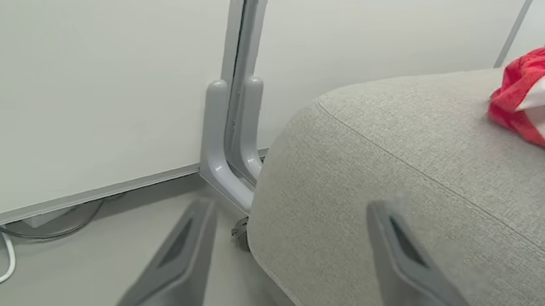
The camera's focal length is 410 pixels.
distance camera the placed garment at pixel (x=544, y=96) 344 mm
What's the camera's distance to point (x=243, y=28)? 696 mm
Depth estimate for point (x=480, y=171), please. 335 mm
For this image, is the camera closer to point (x=529, y=154) or not, when compared with point (x=179, y=97)? yes
How far away from the viewer does point (x=400, y=110) sit? 419 mm
quick q: point (x=225, y=270) under 2000 mm from the cam? yes
the depth at point (x=234, y=224)? 755 mm
